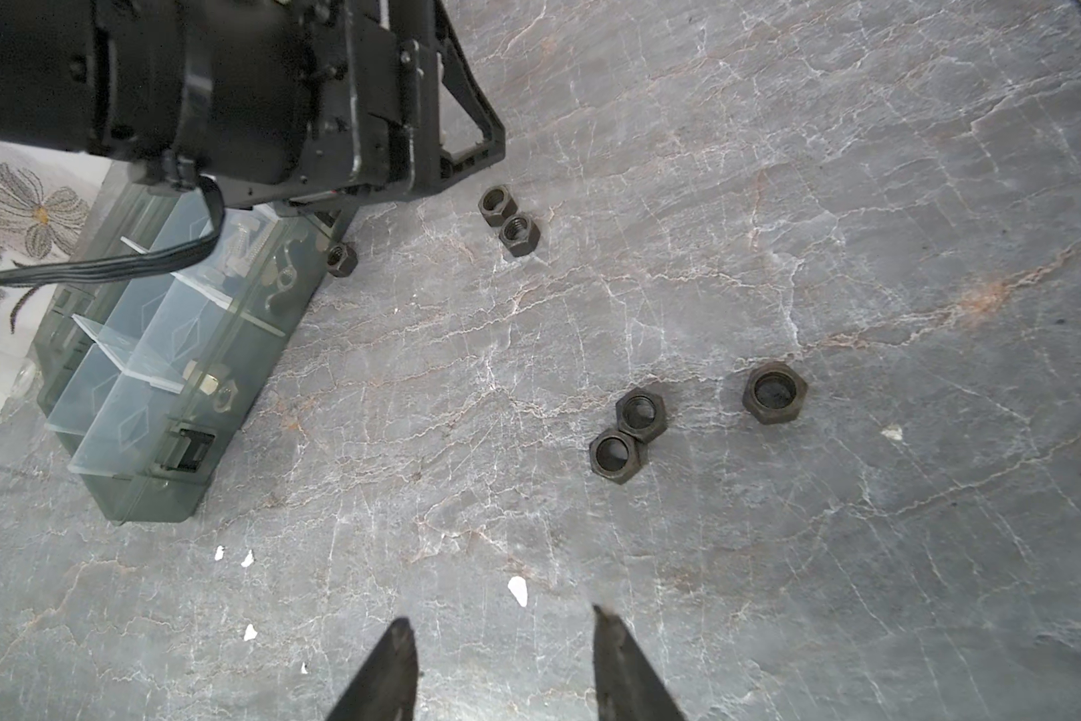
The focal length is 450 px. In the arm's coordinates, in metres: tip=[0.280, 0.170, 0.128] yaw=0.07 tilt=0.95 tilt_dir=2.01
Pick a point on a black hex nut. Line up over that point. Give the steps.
Black hex nut: at (639, 410)
Going straight down, the gripper lands at: (623, 613)
Gap right in the picture ≈ 0.018 m
Gap up in the picture ≈ 0.080 m
Picture right, in the arm's axes = (cos(yaw), sin(yaw)) = (cos(0.07), sin(0.07)) = (0.998, 0.070)
Picture up, in the arm's axes = (-sin(yaw), cos(yaw)) = (-0.070, 0.998)
Move = gap right × picture right + gap up × picture up = 0.018 × (0.998, 0.070) + 0.080 × (-0.070, 0.998) = (0.012, 0.081) m
New position = tip + move = (0.280, 0.170) + (0.012, 0.081) = (0.292, 0.251) m
Distance to move = √(0.012² + 0.081²) = 0.082 m
Lined up already (within 0.02 m)? 0.082 ≥ 0.02, so no
